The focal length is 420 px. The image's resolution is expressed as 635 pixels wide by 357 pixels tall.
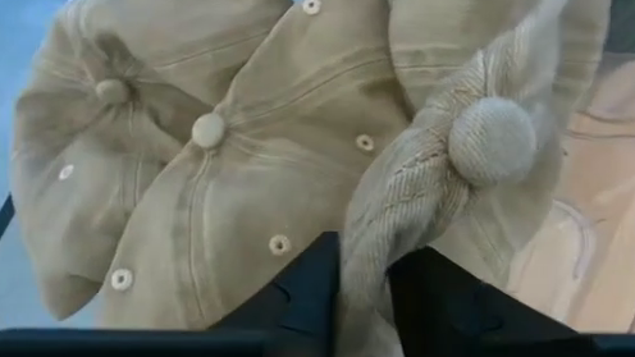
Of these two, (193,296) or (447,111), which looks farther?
(193,296)

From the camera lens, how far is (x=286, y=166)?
0.591ft

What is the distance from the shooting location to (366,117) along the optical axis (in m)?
0.184

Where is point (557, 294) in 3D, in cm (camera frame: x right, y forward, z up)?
(15.2, 25.6, -7.4)

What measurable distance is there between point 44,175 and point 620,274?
0.334 metres

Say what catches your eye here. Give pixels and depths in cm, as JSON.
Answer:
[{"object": "top button", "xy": [492, 137], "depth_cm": 8.8}, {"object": "tan cap", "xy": [246, 164], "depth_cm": 18.3}]

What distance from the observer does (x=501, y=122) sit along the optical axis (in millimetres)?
88

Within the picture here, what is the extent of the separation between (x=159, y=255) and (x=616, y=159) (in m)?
0.281

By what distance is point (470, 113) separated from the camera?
0.091 meters

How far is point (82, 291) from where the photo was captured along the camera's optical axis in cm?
18.9

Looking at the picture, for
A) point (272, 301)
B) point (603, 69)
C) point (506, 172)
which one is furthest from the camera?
point (603, 69)

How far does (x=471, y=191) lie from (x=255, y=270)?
0.097 meters

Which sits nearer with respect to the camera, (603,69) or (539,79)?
(539,79)

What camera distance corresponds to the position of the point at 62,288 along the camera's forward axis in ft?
0.625

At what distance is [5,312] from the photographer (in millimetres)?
1443

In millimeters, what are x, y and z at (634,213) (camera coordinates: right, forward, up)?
(201, 255, -22)

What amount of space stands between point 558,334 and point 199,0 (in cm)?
20.0

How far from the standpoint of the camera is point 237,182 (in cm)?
17.6
